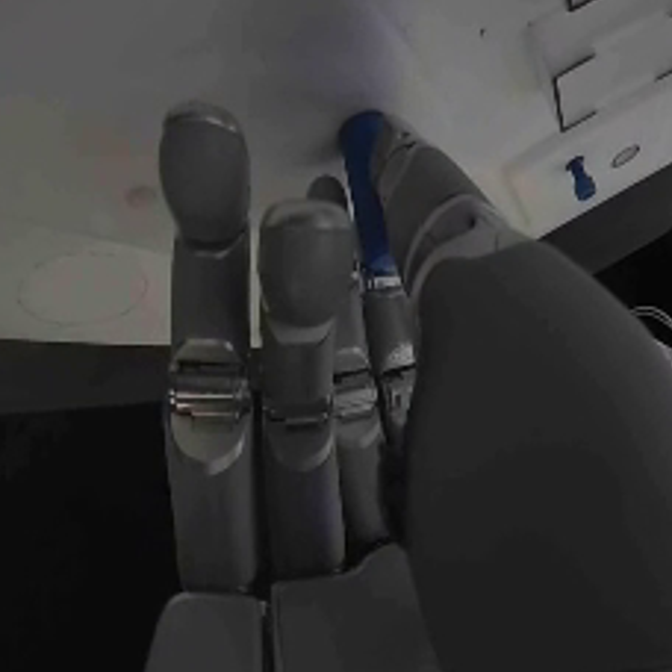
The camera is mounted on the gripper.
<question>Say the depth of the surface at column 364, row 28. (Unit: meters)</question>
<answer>About 0.091 meters.</answer>
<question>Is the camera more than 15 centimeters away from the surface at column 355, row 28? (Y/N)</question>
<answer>N</answer>
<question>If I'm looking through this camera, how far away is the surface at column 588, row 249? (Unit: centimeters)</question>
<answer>Estimated at 43.1 centimeters.</answer>
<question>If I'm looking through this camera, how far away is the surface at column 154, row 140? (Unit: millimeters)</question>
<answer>About 100 millimeters.</answer>
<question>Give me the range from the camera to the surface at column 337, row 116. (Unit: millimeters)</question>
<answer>That's 117 millimeters.</answer>
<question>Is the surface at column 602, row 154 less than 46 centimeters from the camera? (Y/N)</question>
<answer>Y</answer>
